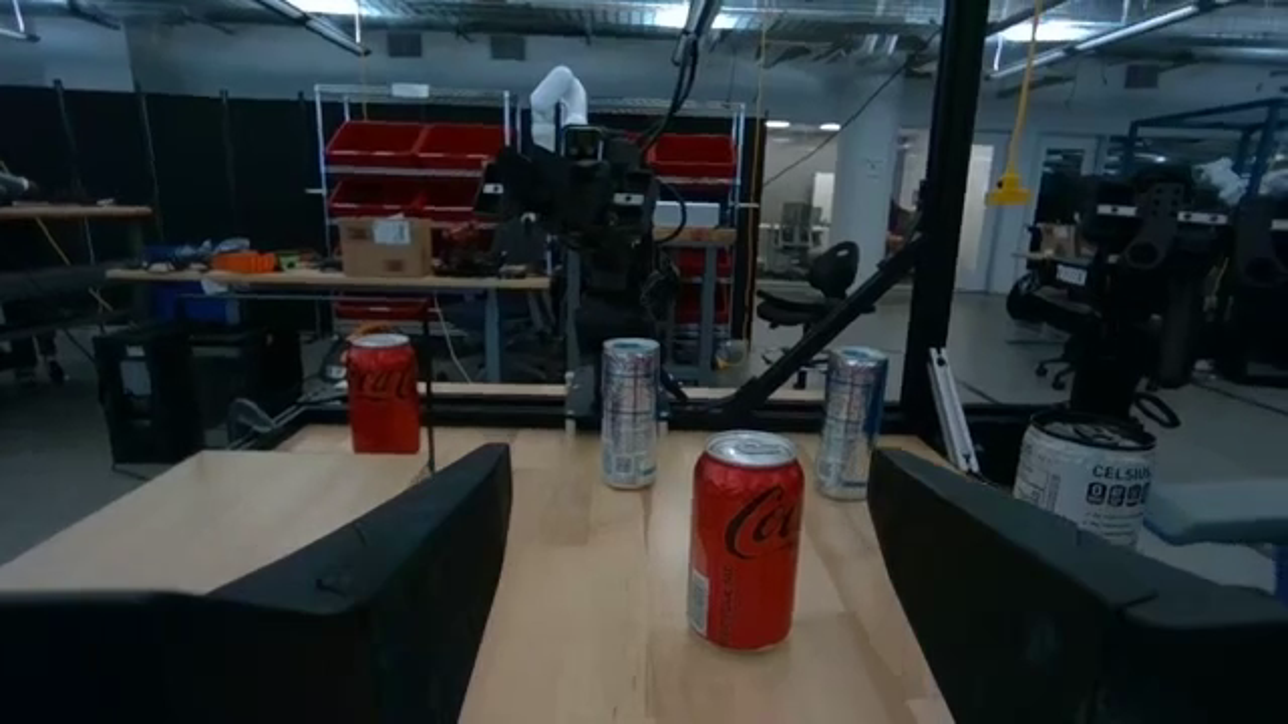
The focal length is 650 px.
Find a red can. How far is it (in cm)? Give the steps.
Location: (749, 479)
Edges: (739, 649), (751, 432)
Apparent span = √((751 - 739)² + (649 - 432)²) = 217 px
Real span ≈ 12.8 cm
Distance from the camera = focal length × real span / apparent span = 650 × 12.8 / 217 = 38.3 cm
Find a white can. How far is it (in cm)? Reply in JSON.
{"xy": [1083, 475], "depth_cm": 31.7}
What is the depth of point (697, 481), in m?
0.38
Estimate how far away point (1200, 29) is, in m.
4.43
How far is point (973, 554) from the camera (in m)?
0.08
